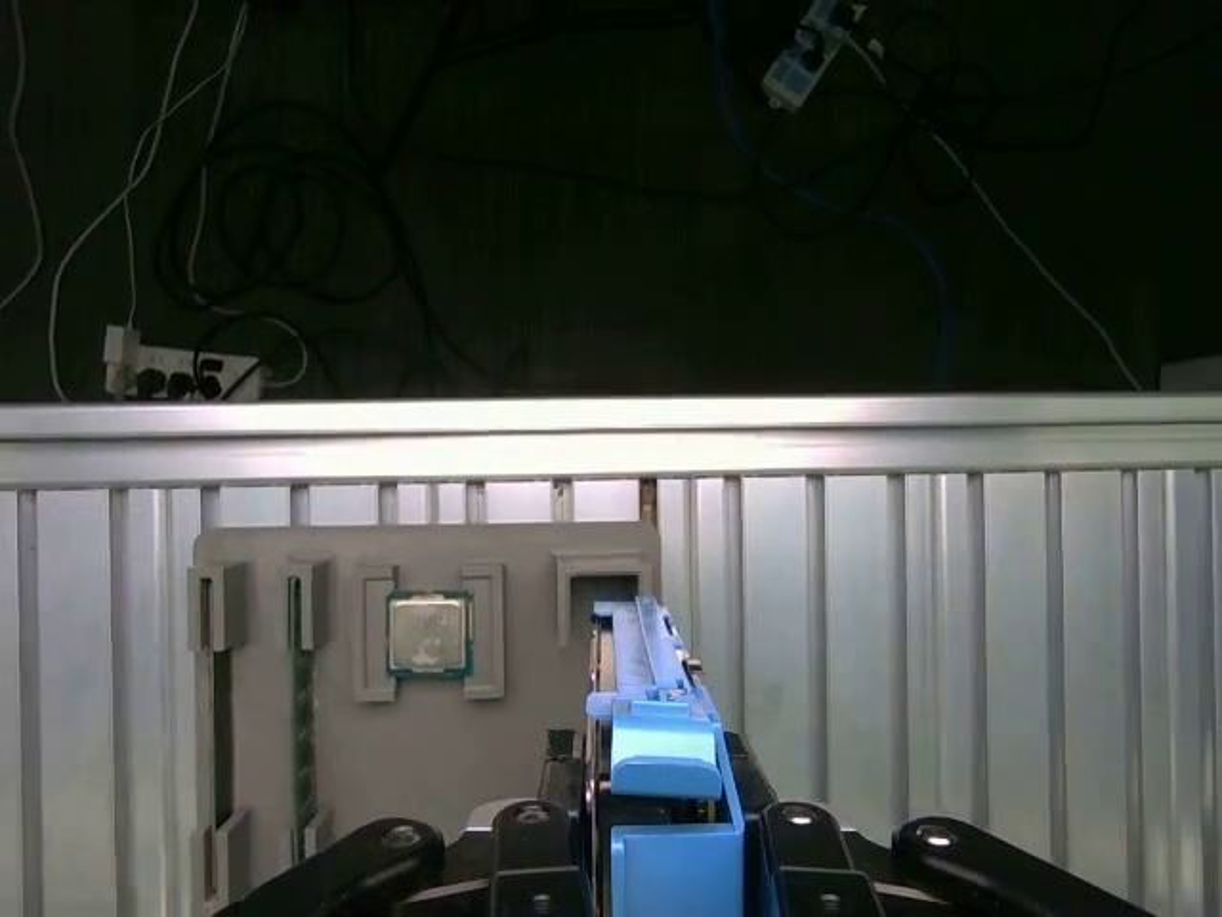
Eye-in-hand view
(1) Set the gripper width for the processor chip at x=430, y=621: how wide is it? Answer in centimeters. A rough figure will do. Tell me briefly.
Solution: For the processor chip at x=430, y=621, the width is 3 centimeters.
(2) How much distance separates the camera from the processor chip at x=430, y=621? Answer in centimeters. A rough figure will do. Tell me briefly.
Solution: The camera sees the processor chip at x=430, y=621 at a depth of 33 centimeters.
